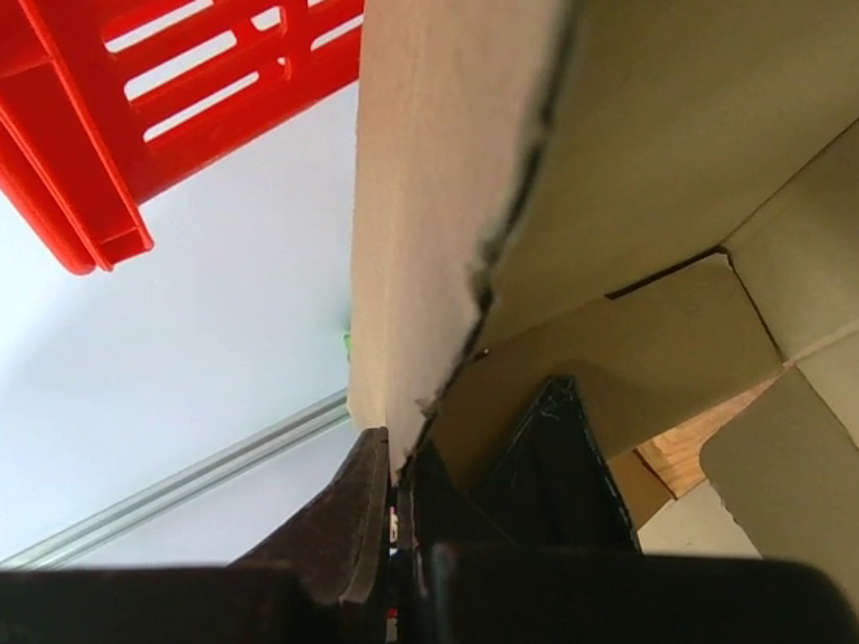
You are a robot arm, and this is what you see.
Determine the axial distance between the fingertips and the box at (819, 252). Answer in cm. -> 10 cm
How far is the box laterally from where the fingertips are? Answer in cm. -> 16 cm right
